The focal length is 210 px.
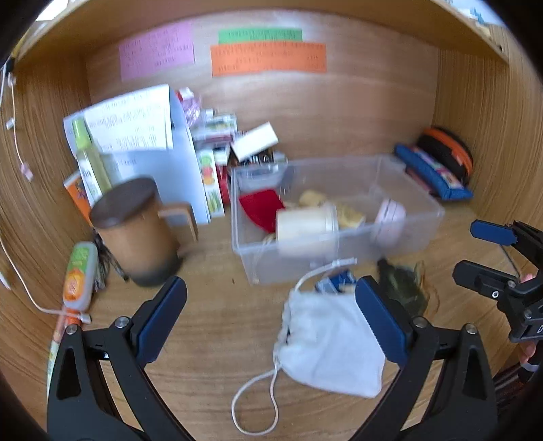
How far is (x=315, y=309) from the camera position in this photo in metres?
0.155

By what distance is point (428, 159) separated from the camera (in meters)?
0.341

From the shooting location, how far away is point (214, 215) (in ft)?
1.094

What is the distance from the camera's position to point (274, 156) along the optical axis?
1.172ft

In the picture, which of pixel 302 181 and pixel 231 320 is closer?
pixel 231 320

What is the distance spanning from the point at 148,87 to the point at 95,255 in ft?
0.985

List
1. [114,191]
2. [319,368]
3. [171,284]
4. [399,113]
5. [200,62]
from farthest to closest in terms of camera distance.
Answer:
[399,113] → [200,62] → [114,191] → [319,368] → [171,284]

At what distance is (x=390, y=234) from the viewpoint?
20.5 centimetres

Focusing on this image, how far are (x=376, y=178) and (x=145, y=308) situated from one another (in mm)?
381

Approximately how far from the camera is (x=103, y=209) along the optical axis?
0.167m

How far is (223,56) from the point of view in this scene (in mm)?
271

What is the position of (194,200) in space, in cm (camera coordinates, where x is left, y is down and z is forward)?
(11.6, -2.9, 30.1)

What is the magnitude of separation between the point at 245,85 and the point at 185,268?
1.035ft

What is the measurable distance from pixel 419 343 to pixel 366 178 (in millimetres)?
332

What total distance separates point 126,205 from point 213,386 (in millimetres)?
192

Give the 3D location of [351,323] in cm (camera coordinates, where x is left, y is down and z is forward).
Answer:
(-6.3, 8.2, 14.2)

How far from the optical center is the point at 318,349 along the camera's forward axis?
13.2 centimetres

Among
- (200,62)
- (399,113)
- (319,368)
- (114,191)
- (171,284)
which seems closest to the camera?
(171,284)

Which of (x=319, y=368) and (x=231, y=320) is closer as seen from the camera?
(x=319, y=368)

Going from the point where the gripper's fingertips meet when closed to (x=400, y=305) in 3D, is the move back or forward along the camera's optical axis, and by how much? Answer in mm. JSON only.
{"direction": "back", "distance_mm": 57}

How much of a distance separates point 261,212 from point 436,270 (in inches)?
10.42

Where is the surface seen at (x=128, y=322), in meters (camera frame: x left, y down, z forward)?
(0.058, 0.041, 0.062)

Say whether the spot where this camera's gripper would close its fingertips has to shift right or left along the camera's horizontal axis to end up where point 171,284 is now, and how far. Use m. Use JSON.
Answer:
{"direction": "left", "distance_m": 0.049}

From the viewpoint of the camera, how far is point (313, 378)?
130 millimetres

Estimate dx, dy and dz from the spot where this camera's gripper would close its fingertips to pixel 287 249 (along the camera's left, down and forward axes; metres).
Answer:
(-0.015, -0.008, 0.058)

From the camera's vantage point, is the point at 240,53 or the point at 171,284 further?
the point at 240,53

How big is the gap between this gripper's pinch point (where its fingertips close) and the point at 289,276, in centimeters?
10.1
